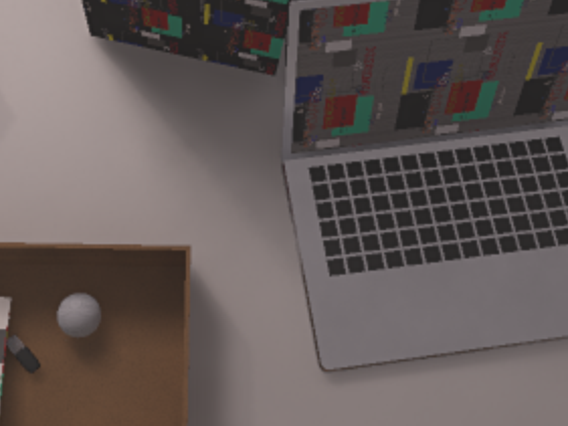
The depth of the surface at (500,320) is 29.8in.
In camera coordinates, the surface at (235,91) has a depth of 31.5in.
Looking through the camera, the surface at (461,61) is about 28.3in away.
